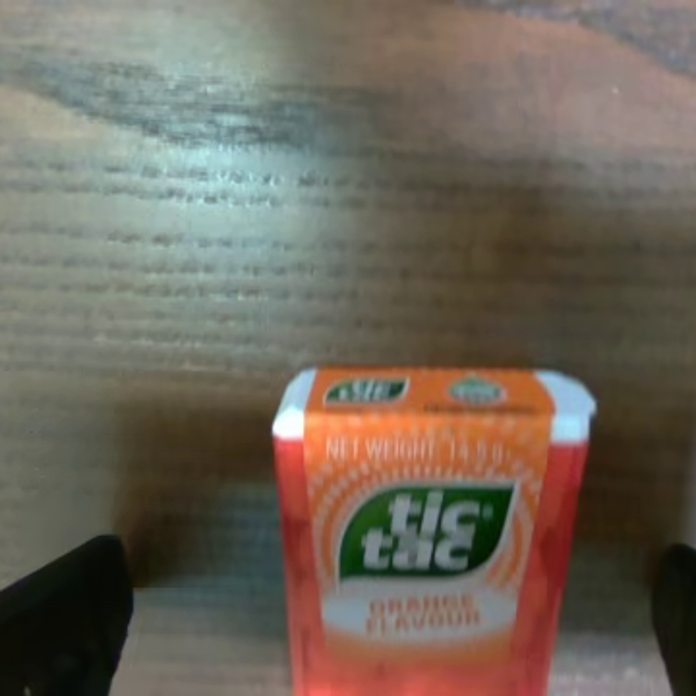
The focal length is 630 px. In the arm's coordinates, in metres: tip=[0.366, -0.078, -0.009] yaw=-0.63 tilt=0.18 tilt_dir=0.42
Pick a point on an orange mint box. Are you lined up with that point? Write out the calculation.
Orange mint box: pixel (422, 522)
Spot straight below the gripper: (380, 581)
Error right in the image: about 0.005 m
Error up in the image: about 0.019 m
Image right, in the arm's axes = (cos(yaw), sin(yaw)) = (cos(-0.63), sin(-0.63)) = (0.808, -0.589)
Image up, in the arm's axes = (-sin(yaw), cos(yaw)) = (0.589, 0.808)
Move = error right * image right + error up * image up = 0.005 * (0.808, -0.589) + 0.019 * (0.589, 0.808) = (0.015, 0.012) m
New position = tip + move = (0.366, -0.078) + (0.015, 0.012) = (0.381, -0.066) m
Length of the move = sqrt(0.015^2 + 0.012^2) = 0.019 m
Lined up (within 0.02 m)? 0.019 < 0.02, so yes
